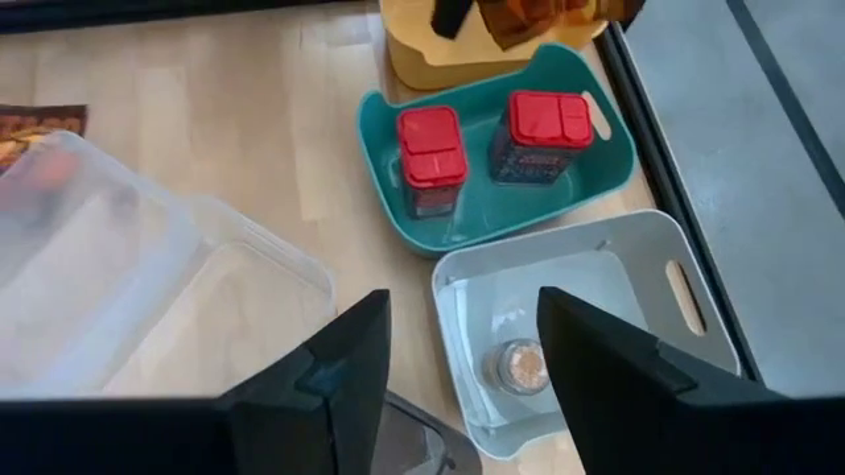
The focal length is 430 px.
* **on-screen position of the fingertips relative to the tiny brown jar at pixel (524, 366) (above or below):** above
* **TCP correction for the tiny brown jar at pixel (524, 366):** right by 6 cm, down by 14 cm
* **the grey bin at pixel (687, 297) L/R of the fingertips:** right
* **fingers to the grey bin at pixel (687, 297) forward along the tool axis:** 20 cm
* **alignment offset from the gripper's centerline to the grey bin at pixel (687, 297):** right by 20 cm, down by 11 cm
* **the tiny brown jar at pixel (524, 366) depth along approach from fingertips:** 16 cm
